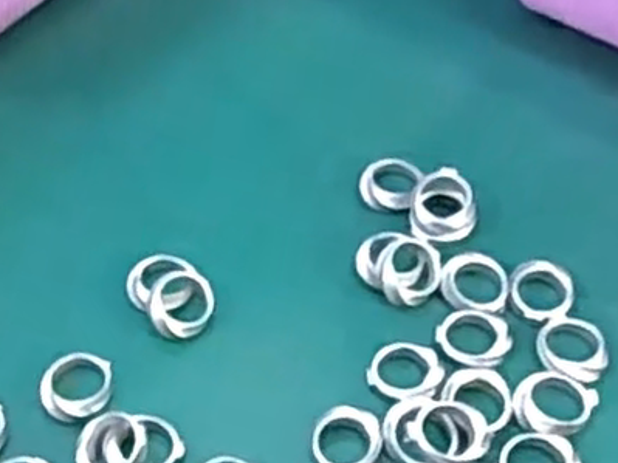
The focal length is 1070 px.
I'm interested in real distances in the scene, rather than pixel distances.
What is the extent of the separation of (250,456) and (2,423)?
0.272ft

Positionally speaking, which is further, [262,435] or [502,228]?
[502,228]

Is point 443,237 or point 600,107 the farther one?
point 600,107

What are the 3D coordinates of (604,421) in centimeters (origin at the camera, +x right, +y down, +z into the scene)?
(9.4, 6.1, 35.3)

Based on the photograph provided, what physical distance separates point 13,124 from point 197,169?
8.2cm

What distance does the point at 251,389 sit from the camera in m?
0.36

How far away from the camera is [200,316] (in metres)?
0.37

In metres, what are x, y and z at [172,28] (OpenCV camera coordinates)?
(-0.059, -0.088, 0.467)

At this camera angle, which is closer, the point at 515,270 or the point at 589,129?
the point at 515,270

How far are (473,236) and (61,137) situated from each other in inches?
6.60

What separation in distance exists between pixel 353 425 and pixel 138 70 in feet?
0.62

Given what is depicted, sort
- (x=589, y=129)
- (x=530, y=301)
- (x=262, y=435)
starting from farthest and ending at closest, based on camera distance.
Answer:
1. (x=589, y=129)
2. (x=530, y=301)
3. (x=262, y=435)

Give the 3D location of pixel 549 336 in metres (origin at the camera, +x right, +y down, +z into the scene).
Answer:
(0.080, 0.036, 0.371)

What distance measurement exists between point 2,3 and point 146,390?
0.20 m

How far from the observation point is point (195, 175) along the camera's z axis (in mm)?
416

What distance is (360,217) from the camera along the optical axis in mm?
406

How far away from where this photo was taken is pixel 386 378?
0.36m

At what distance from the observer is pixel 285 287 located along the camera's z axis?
0.39 meters

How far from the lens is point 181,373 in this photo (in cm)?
36.2

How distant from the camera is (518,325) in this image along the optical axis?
1.224ft

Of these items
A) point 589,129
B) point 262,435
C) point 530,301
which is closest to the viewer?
point 262,435

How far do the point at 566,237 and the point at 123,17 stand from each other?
213mm

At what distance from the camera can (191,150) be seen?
1.388 feet
